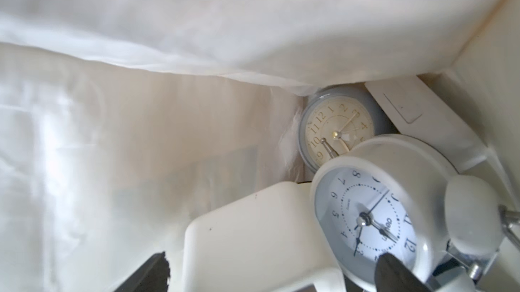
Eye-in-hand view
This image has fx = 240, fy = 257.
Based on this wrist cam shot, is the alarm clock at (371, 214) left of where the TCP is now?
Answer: no
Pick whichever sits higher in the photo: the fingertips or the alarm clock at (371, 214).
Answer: the alarm clock at (371, 214)
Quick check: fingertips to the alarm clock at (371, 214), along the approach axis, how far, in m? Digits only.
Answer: 0.045
